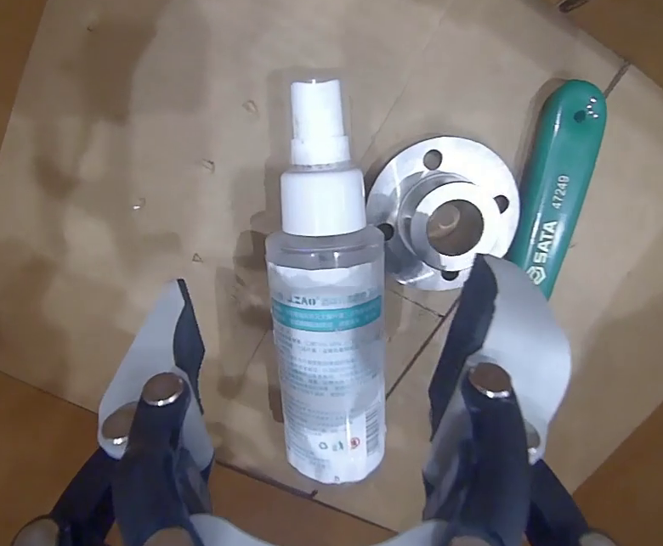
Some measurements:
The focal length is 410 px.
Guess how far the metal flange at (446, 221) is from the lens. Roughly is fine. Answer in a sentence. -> The depth is 15 cm.
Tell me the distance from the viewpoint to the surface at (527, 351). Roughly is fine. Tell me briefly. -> 9 cm.
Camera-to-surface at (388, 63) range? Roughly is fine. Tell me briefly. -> Depth: 14 cm.
